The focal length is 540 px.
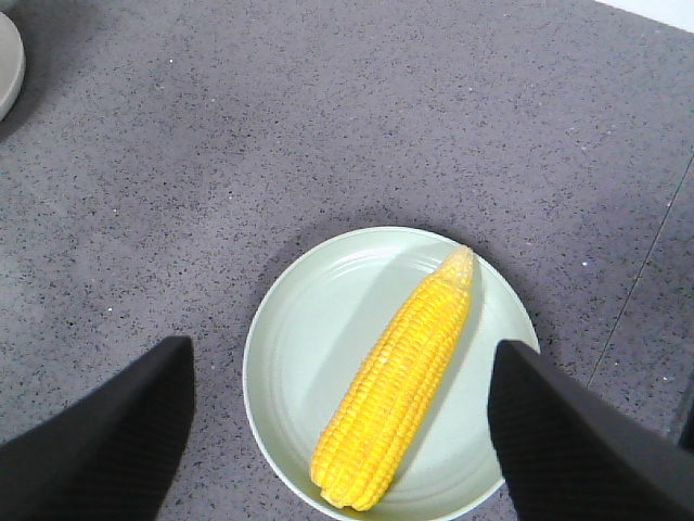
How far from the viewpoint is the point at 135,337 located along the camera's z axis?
407 millimetres

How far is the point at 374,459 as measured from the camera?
315 mm

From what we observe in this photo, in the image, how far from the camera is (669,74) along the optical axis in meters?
0.458

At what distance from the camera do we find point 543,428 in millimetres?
94

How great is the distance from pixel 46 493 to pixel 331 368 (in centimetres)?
32.3

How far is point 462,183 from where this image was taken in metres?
0.435

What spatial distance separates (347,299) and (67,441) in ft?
1.060

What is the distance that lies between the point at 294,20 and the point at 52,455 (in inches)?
20.34

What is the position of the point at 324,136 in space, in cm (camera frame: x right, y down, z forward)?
(-2.2, -9.5, 46.6)

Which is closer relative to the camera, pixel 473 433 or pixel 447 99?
pixel 473 433

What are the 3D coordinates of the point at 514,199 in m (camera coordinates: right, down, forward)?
(0.131, -0.037, 0.426)

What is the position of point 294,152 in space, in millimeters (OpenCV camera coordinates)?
(-48, -80, 461)

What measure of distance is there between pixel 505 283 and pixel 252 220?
205 millimetres

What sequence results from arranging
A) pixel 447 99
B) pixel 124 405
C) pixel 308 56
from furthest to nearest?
pixel 308 56, pixel 447 99, pixel 124 405

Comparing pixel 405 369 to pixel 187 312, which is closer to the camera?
pixel 405 369

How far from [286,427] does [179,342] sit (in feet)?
0.889

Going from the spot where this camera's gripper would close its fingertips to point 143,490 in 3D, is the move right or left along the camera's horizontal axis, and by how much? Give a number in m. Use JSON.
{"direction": "left", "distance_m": 0.035}

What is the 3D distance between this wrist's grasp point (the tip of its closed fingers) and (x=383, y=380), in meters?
0.215

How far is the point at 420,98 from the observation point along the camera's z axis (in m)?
0.472

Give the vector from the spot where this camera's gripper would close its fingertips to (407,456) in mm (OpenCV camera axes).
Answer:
(37, 107, 228)

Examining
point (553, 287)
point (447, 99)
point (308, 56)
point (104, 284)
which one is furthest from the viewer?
point (308, 56)

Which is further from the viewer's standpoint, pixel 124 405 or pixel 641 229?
pixel 641 229

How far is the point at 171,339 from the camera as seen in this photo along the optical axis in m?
0.114

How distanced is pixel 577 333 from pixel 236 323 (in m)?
0.246

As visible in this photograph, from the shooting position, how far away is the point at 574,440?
0.084 metres

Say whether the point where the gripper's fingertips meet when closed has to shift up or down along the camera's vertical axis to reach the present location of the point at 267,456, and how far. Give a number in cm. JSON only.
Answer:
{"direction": "down", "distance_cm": 10.3}

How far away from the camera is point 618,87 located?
45.8cm
